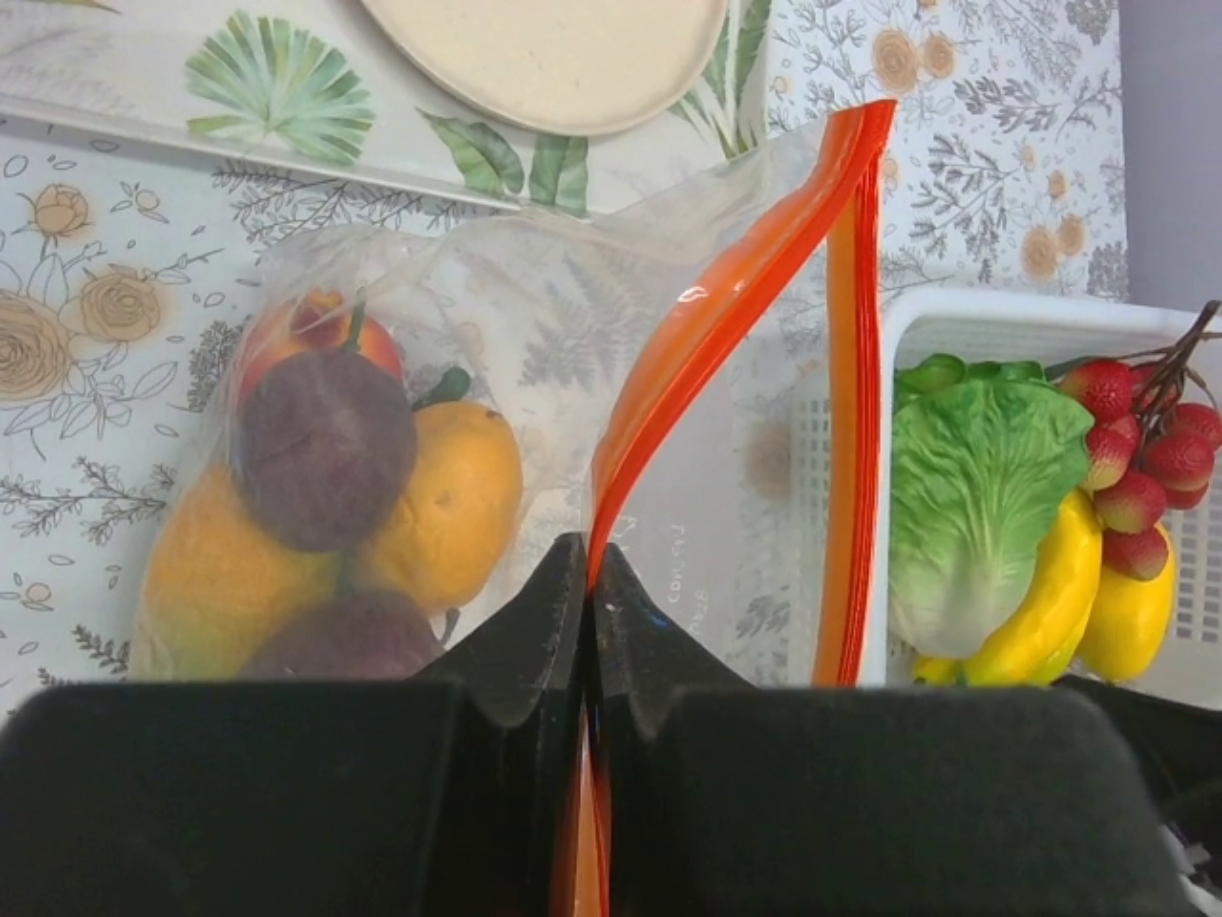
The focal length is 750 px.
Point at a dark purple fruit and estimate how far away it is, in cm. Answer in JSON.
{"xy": [325, 457], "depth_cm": 25.9}
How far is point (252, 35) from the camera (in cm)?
30.0
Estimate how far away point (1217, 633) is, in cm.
49.5
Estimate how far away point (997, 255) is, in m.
0.52
